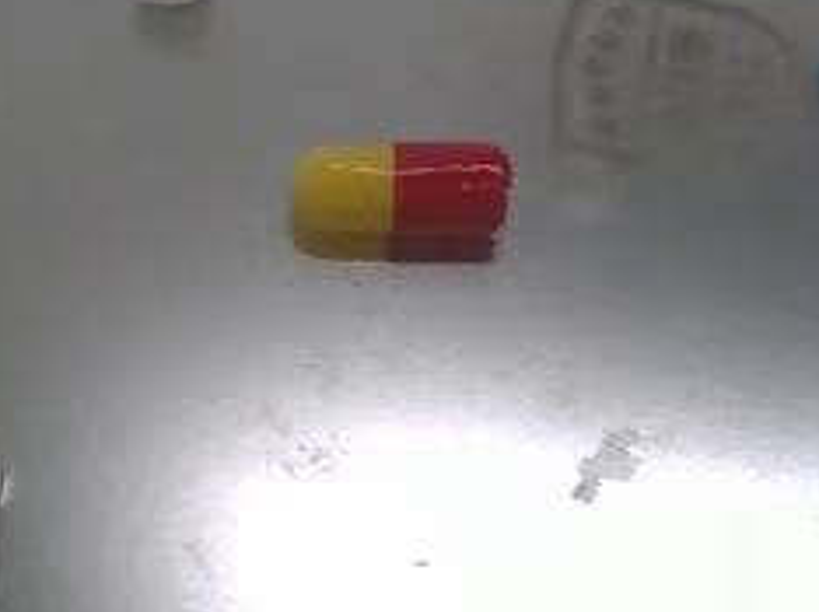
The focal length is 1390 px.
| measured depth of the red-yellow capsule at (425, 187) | 4.3in |
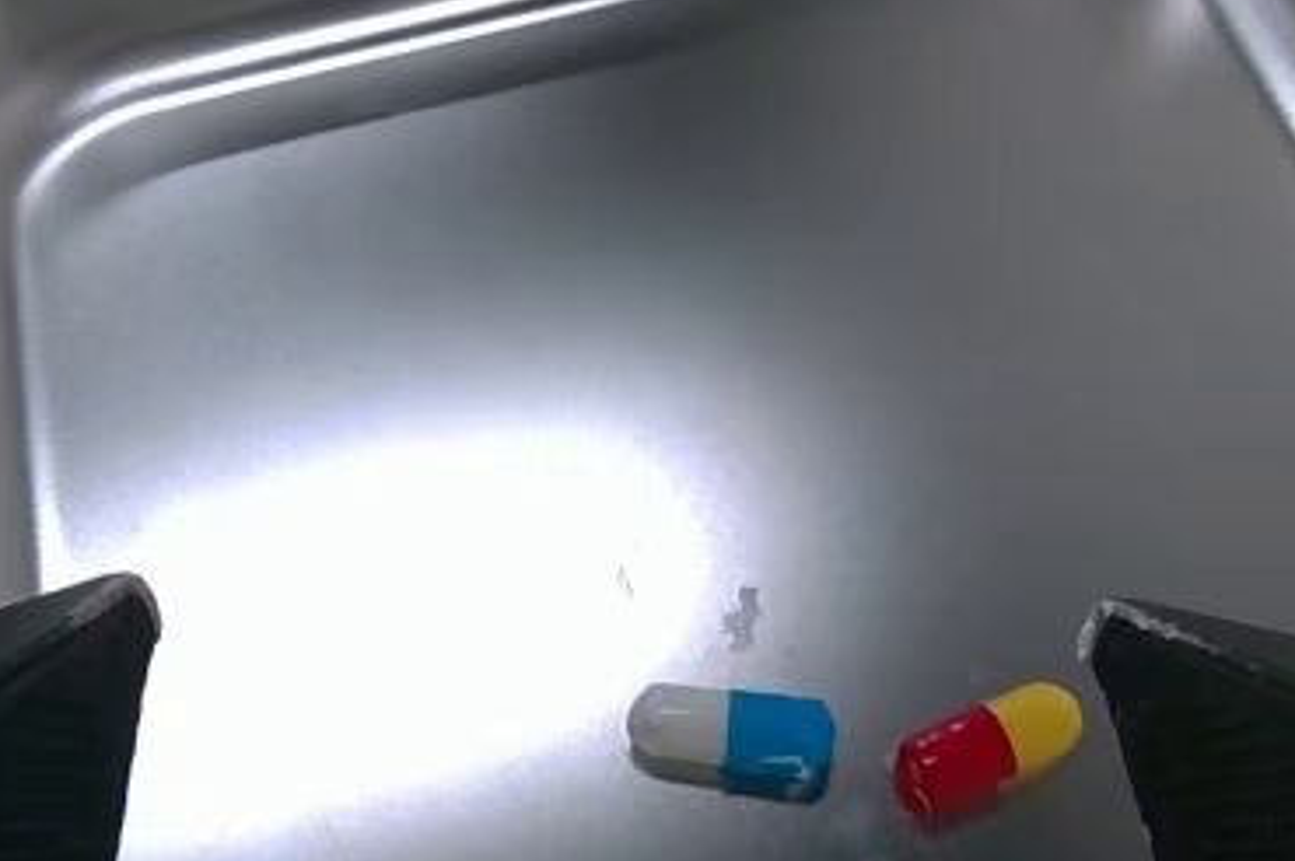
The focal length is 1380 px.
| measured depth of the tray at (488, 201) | 7.0in |
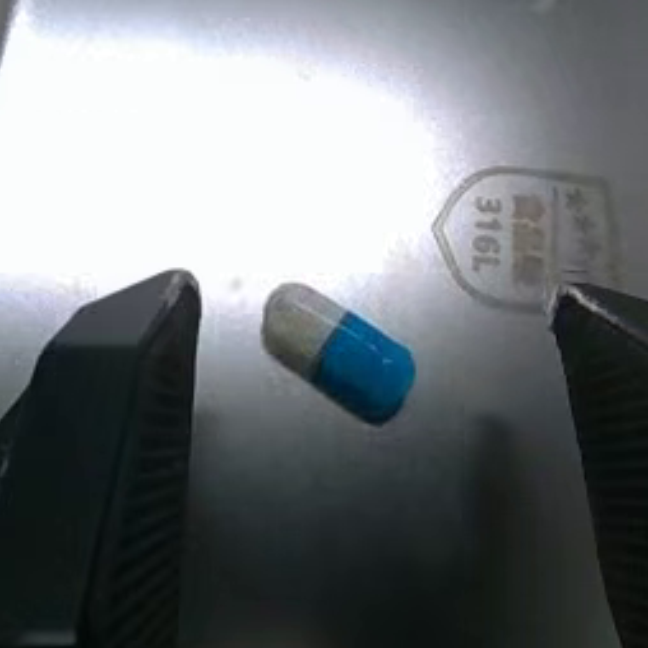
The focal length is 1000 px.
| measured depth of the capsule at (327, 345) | 4.5in |
